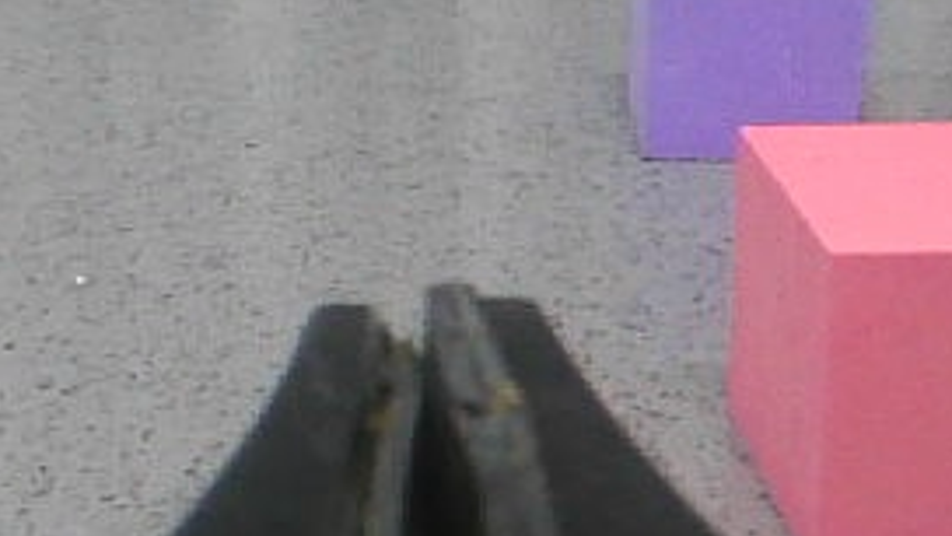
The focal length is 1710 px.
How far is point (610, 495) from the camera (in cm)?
8.5
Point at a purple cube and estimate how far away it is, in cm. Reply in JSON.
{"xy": [750, 5], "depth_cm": 47.7}
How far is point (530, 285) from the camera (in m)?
0.413
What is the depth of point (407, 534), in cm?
9.9
